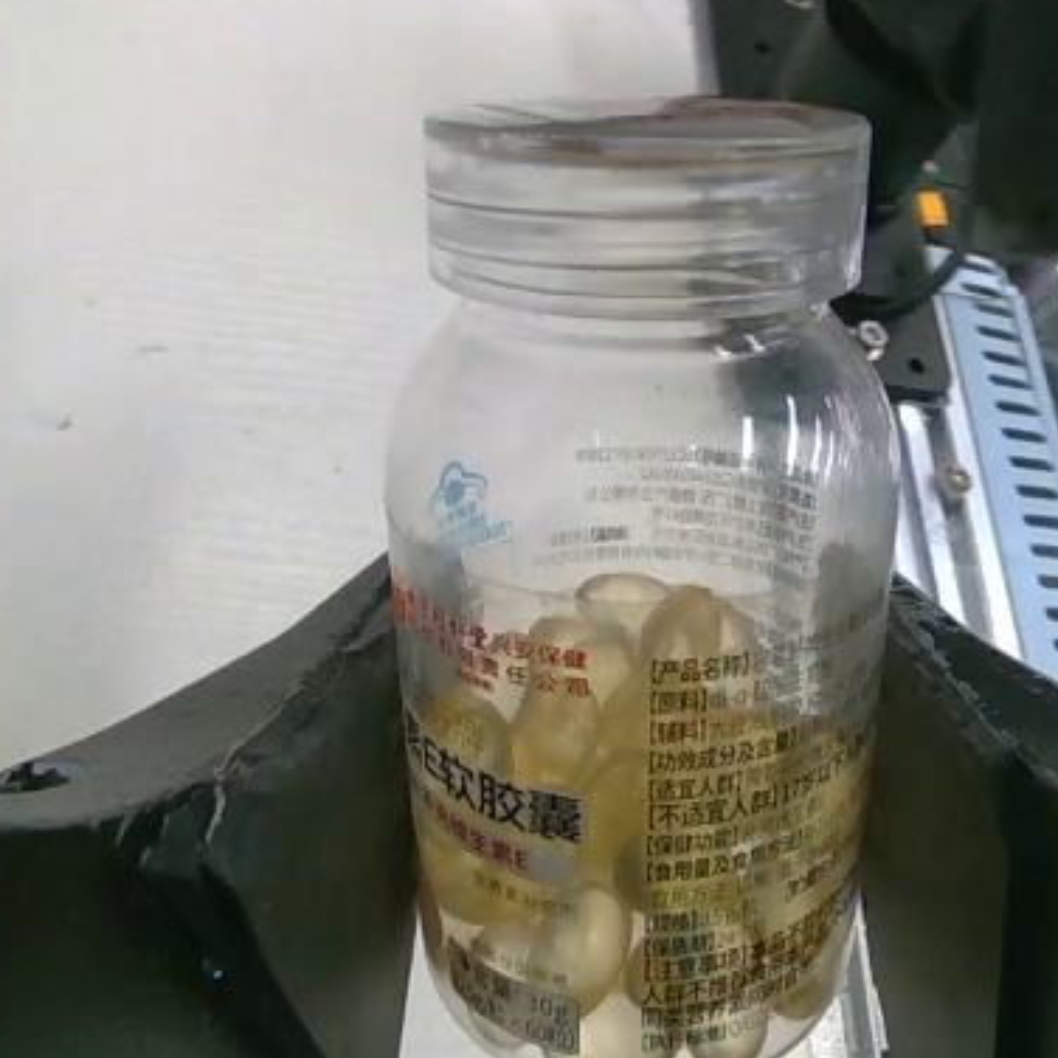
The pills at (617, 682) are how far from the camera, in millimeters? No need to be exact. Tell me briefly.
92 millimeters from the camera.

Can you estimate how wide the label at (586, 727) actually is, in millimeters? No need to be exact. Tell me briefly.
Something like 45 millimeters.

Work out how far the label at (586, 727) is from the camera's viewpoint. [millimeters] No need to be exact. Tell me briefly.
Maybe 93 millimeters.

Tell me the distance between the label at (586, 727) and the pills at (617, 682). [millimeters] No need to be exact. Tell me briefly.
I'd say 5 millimeters.

